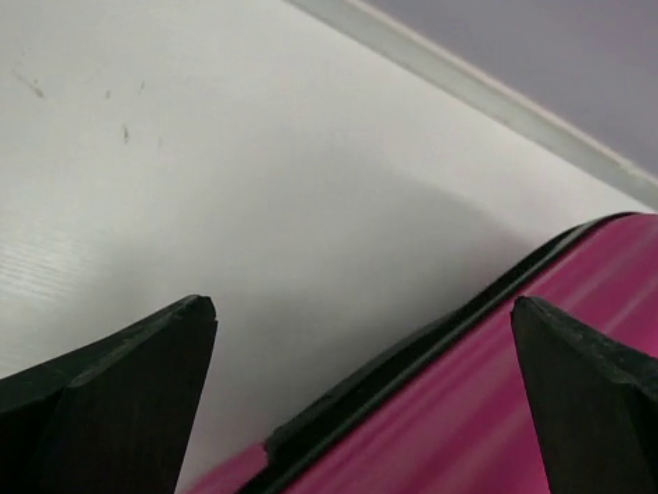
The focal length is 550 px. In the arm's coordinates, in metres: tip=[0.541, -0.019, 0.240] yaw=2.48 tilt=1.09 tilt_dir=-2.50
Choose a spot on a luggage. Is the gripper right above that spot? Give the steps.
Luggage: pixel (418, 465)
Where the gripper would land: (219, 310)
Error right in the image ≈ 0.038 m
Error up in the image ≈ -0.057 m
Image right, in the arm's axes = (cos(yaw), sin(yaw)) = (cos(2.48), sin(2.48)) = (-0.789, 0.614)
Image up, in the arm's axes = (-sin(yaw), cos(yaw)) = (-0.614, -0.789)
Move = error right × image right + error up × image up = 0.038 × (-0.789, 0.614) + (-0.057) × (-0.614, -0.789) = (0.005, 0.068) m
Target = tip + move = (0.541, -0.019) + (0.005, 0.068) = (0.546, 0.049) m
Length of the move = √(0.005² + 0.068²) = 0.068 m
Lined up (within 0.02 m)? 0.068 ≥ 0.02, so no
